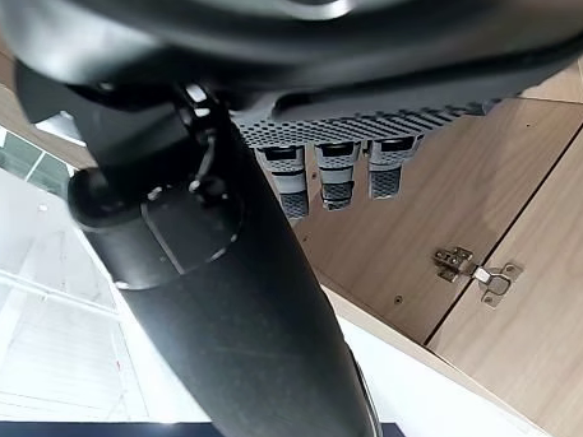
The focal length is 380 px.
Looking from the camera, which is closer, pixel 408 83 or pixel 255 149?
pixel 408 83

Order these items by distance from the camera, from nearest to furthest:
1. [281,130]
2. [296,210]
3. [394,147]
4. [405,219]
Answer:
[281,130] < [394,147] < [296,210] < [405,219]

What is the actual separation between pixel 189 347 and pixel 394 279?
1.641 ft

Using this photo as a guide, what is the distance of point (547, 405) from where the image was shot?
0.40 m

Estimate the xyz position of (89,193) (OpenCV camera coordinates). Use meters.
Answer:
(-0.029, -0.004, 0.056)

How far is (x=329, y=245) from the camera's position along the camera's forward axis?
0.62 metres

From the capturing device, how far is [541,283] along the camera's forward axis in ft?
1.44

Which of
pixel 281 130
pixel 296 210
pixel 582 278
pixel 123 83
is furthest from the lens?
pixel 582 278

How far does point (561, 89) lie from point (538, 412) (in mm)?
390

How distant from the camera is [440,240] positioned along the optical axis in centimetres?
52.1

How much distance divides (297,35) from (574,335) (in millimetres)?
494

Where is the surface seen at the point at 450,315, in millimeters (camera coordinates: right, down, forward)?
(197, 120, 472)

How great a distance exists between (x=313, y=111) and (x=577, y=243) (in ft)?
1.61

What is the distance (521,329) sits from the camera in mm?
433

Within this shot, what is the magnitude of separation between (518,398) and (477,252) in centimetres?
17.1

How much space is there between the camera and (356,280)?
0.57m

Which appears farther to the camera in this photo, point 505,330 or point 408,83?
point 505,330

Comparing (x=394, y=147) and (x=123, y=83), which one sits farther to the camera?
(x=394, y=147)

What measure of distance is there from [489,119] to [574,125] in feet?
0.34

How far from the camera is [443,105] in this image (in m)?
0.07

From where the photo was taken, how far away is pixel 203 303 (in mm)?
60

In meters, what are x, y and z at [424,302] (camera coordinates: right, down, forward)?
(0.172, 0.110, 0.497)

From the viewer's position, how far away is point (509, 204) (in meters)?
0.49
